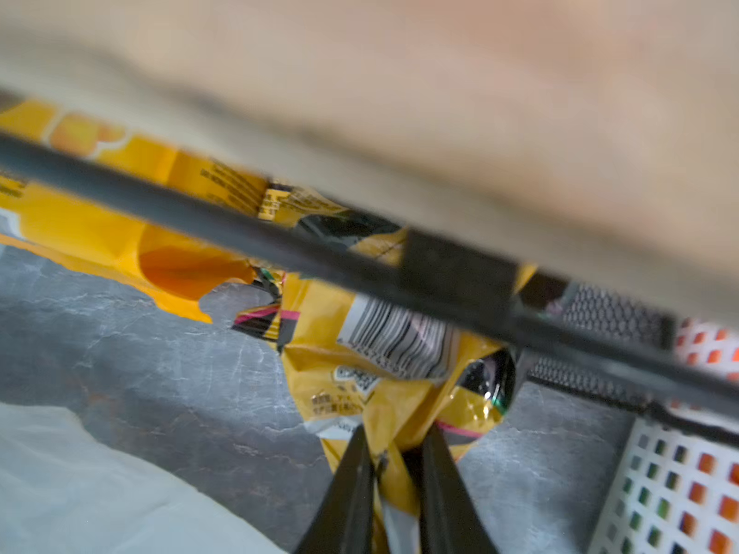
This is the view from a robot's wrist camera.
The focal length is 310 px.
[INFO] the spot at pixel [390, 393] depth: 8.3cm
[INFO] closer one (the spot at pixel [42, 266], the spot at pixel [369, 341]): The spot at pixel [369, 341]
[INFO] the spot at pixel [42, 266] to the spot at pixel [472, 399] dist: 24.7cm
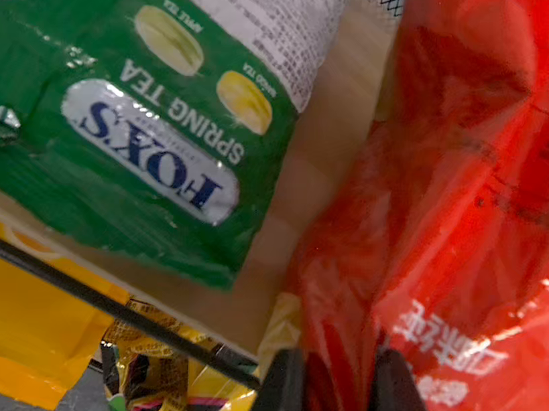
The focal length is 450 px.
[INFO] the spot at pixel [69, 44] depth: 10.0cm
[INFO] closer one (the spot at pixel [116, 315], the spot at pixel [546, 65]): The spot at pixel [546, 65]
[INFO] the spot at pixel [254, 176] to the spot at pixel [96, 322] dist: 11.0cm
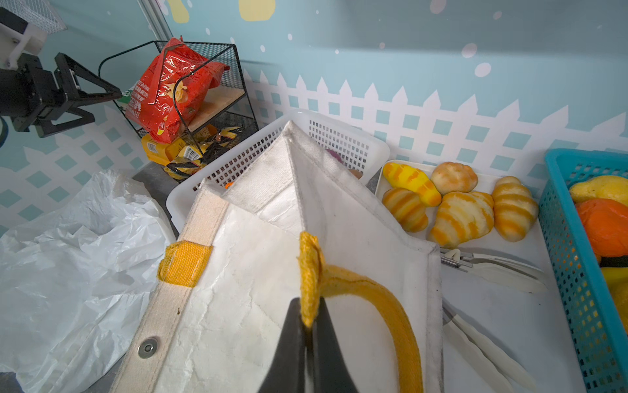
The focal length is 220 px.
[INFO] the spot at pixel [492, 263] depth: 33.5cm
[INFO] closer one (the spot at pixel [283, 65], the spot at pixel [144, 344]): The spot at pixel [144, 344]
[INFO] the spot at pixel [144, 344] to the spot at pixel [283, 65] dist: 54.4cm
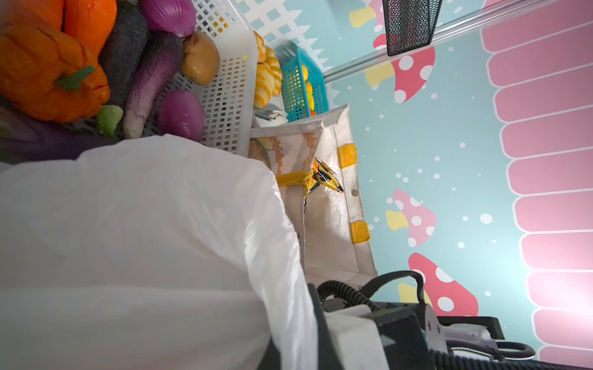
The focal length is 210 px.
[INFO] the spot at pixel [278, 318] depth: 7.2cm
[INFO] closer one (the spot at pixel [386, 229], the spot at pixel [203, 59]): The spot at pixel [203, 59]
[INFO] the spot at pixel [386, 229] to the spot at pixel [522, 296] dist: 41.1cm
